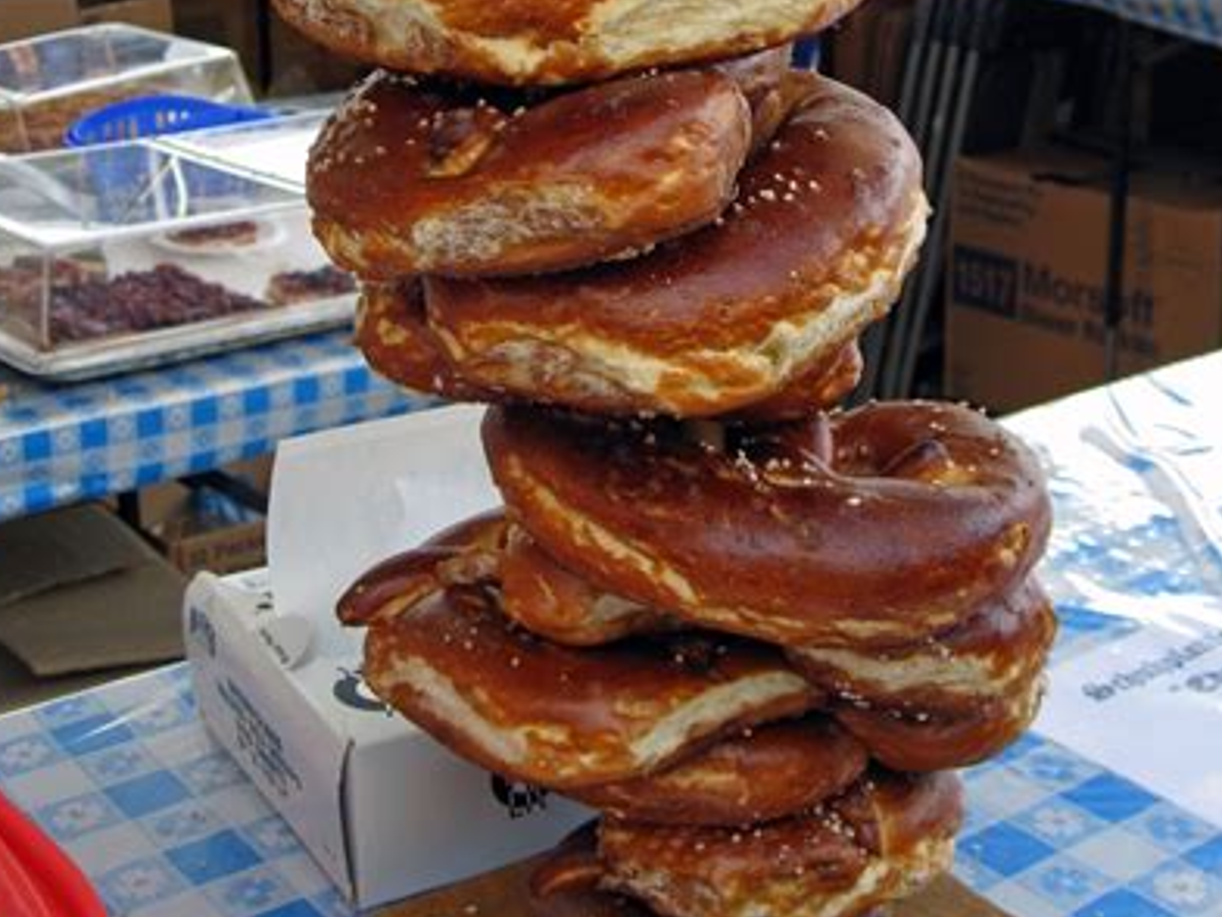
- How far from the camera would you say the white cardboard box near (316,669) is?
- 923 mm
